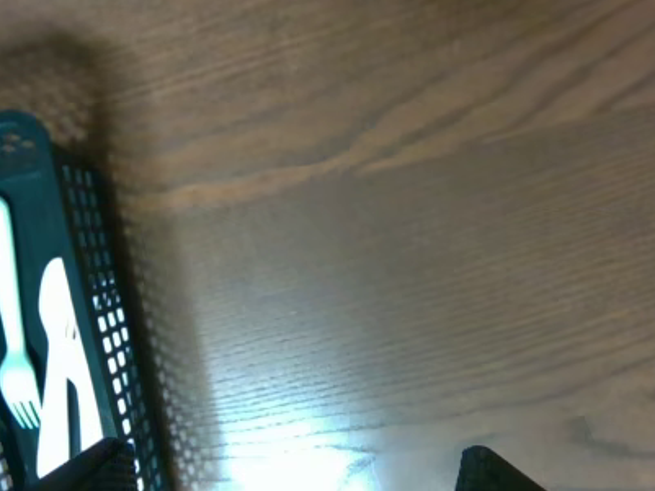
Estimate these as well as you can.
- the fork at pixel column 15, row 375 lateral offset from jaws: Left by 7.3 in.
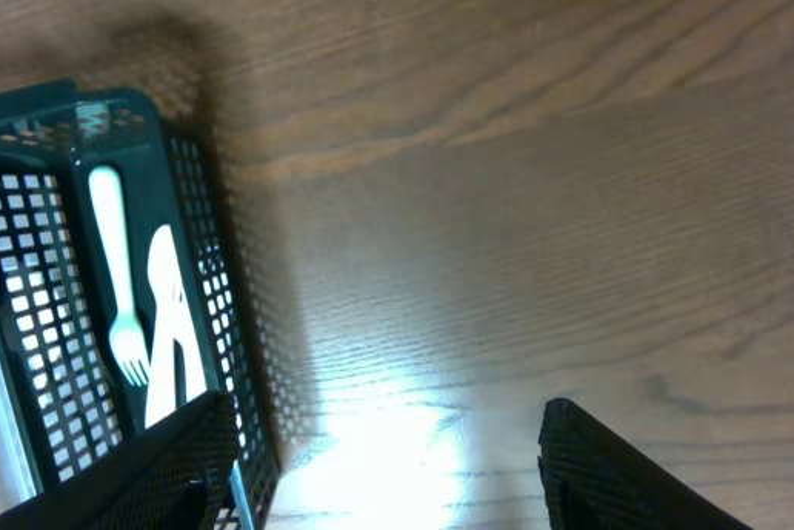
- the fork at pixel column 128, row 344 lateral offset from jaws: Left by 7.2 in.
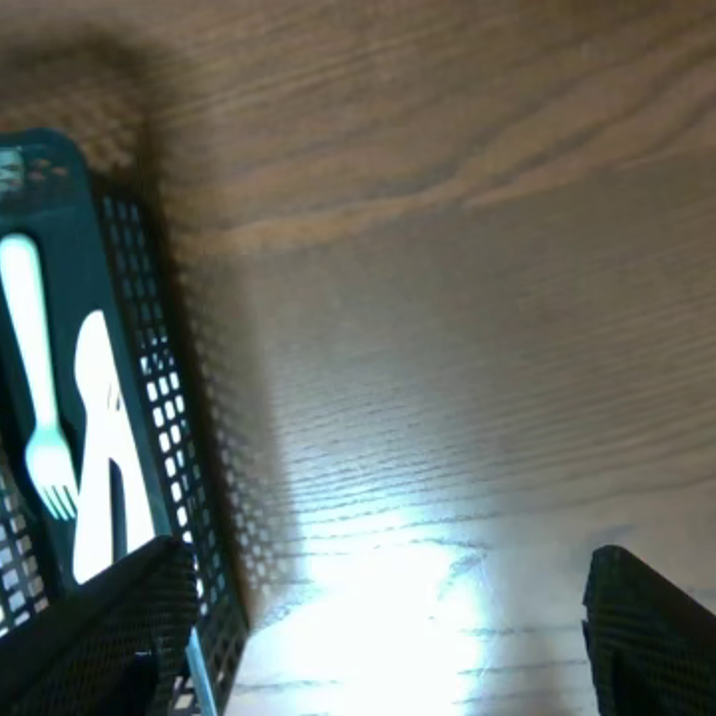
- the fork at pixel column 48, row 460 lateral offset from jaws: Left by 7.2 in.
